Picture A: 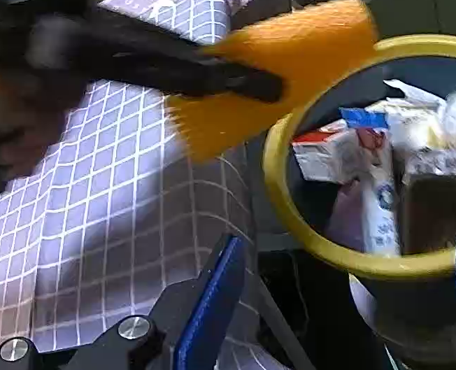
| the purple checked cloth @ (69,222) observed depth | 0.353m |
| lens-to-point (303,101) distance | 0.272m |
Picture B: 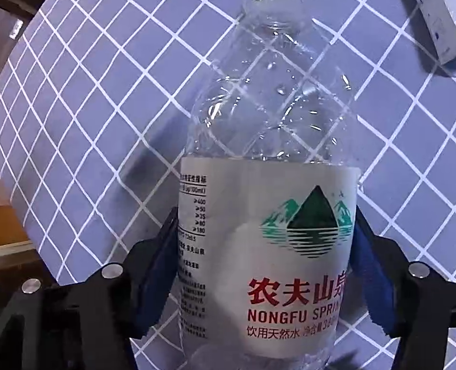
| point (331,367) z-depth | 0.144m |
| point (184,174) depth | 0.102m |
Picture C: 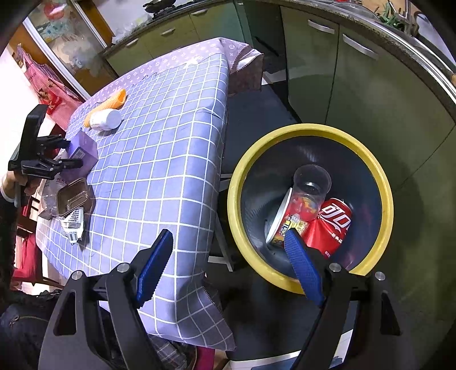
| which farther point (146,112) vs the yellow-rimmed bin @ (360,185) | point (146,112) |
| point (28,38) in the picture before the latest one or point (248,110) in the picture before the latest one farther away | point (28,38) in the picture before the latest one |
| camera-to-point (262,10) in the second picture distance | 0.111m |
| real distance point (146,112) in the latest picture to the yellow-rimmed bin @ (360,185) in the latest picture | 0.393m |
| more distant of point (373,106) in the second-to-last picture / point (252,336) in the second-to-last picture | point (373,106) in the second-to-last picture |
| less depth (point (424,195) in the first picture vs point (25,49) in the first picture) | point (25,49) in the first picture |
